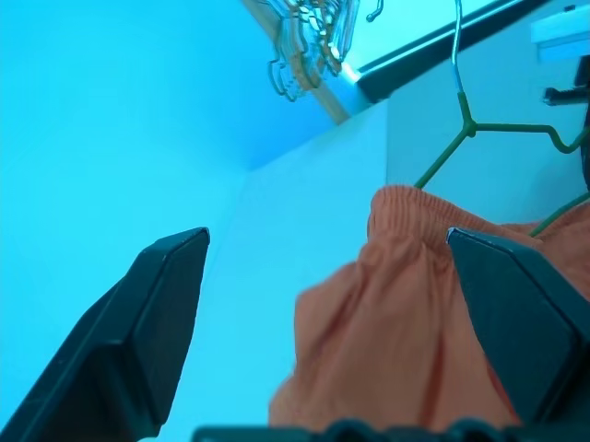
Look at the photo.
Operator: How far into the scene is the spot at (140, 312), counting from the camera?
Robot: ~2.5 in
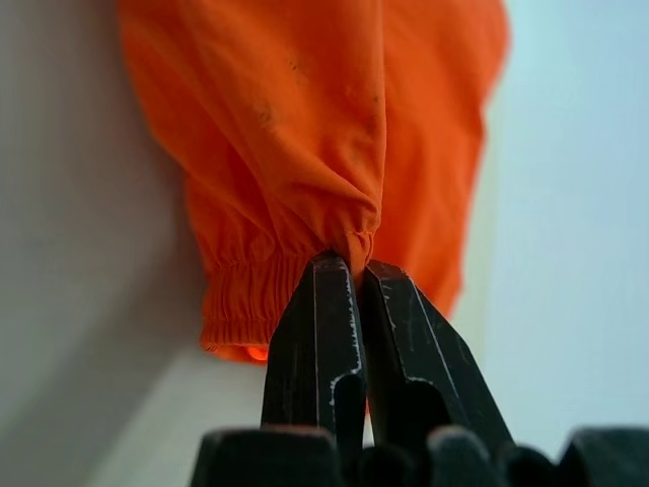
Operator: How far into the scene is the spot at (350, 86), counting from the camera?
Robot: ~3.8 in
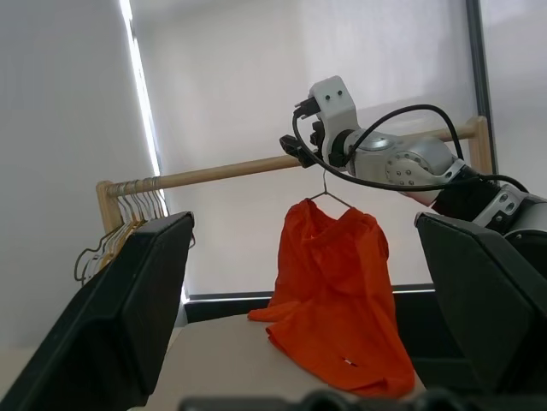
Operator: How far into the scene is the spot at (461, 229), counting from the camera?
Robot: ~3.3 in
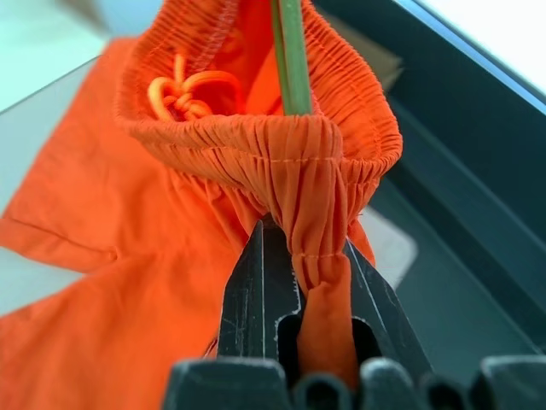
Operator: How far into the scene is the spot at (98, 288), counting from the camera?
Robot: ~9.1 in
